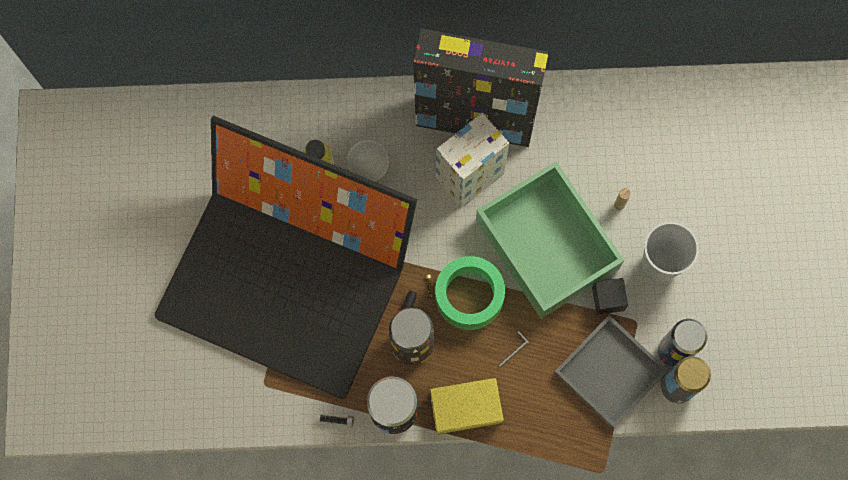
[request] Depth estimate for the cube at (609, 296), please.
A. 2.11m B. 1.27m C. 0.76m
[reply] A. 2.11m
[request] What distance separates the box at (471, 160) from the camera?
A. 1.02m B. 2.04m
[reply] B. 2.04m
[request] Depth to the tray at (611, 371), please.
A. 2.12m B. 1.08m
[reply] A. 2.12m
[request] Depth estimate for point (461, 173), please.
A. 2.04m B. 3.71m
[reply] A. 2.04m
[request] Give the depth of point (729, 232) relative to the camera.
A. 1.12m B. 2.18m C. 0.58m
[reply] B. 2.18m
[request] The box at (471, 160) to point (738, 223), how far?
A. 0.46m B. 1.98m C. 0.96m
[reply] A. 0.46m
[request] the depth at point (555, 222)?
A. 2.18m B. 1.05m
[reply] A. 2.18m
